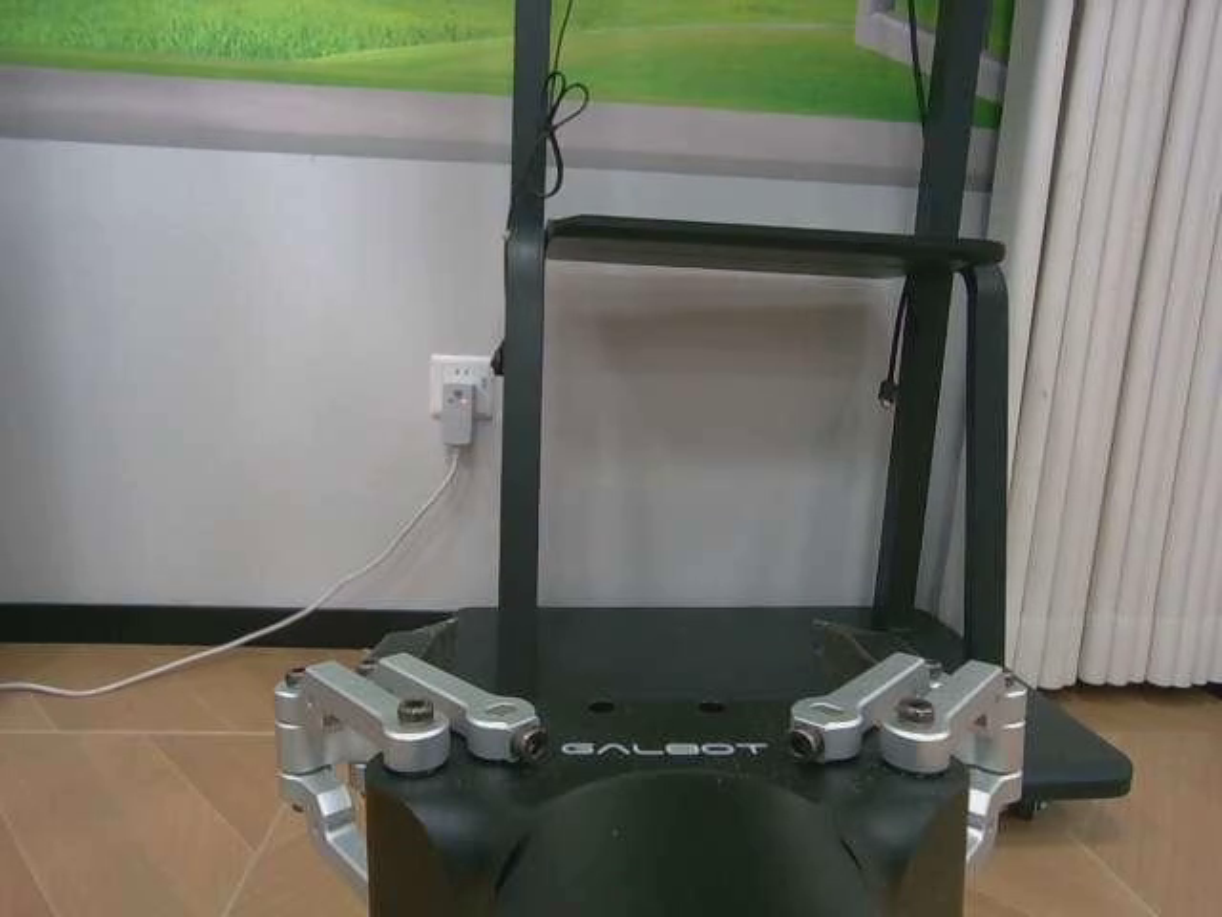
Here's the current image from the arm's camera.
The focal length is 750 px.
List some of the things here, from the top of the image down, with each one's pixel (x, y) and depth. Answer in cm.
1. black cable: [558, 90]; 97.8 cm
2. white curtain: [1108, 191]; 91.7 cm
3. white wall socket: [443, 369]; 104.4 cm
4. black cable: [888, 388]; 95.4 cm
5. white power adapter: [459, 402]; 102.3 cm
6. black metal rack: [1066, 759]; 74.1 cm

